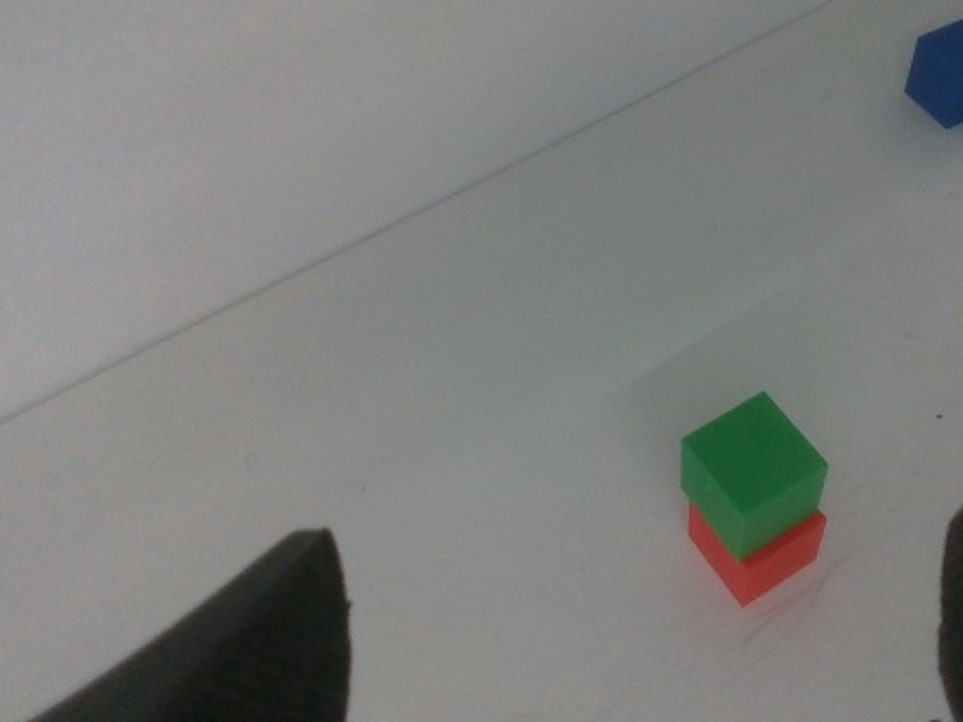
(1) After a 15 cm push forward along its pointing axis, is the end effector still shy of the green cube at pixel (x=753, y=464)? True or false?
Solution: True.
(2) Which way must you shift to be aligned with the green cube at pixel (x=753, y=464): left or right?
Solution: Right.
